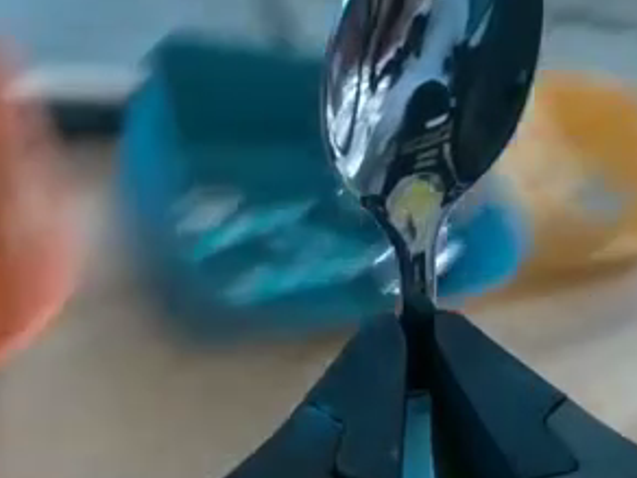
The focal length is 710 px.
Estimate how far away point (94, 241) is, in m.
0.339
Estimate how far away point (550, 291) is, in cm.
51.9
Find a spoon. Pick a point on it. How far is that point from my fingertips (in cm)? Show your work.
Where the fingertips would meet: at (412, 348), depth ≈ 11.0 cm
Spoon: at (435, 27), depth ≈ 10.6 cm
Forward = object depth - fingertip depth = 10.6 - 11.0 = -0.4 cm
Right of the fingertips ≈ 0.3 cm
Down from the fingertips ≈ -4.9 cm
Total distance = sqrt(forward^2 + right^2 + down^2) = sqrt((-0.4)^2 + 0.3^2 + (-4.9)^2) = 4.9 cm
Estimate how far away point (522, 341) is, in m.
0.472
